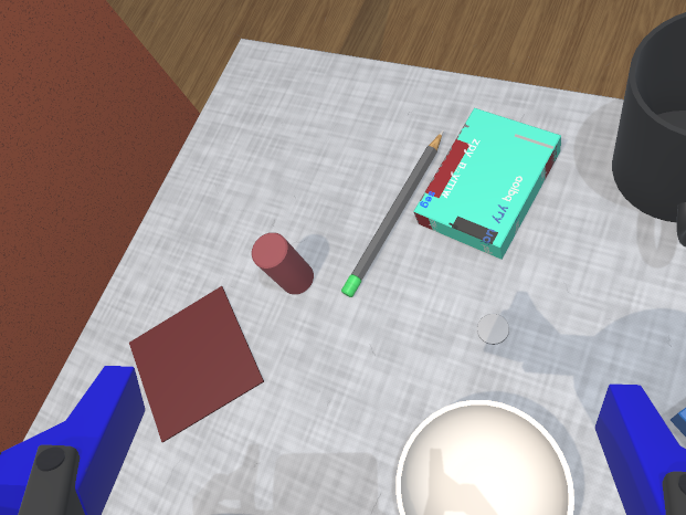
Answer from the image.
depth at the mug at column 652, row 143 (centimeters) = 34.8
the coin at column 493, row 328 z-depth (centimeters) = 41.1
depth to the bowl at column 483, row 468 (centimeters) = 37.9
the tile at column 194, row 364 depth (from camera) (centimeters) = 46.5
